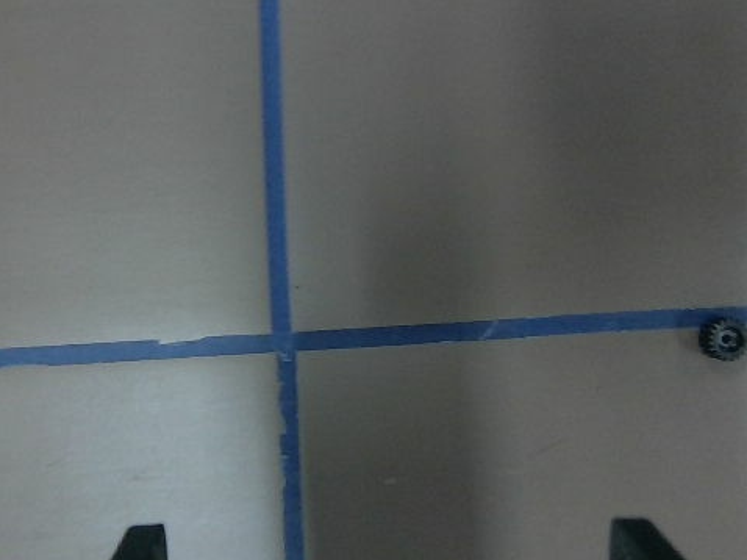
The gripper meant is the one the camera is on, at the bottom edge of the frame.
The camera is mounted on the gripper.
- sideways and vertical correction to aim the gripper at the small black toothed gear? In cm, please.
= 18.4 to the right, 0.4 up
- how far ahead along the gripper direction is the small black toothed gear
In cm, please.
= 20.5
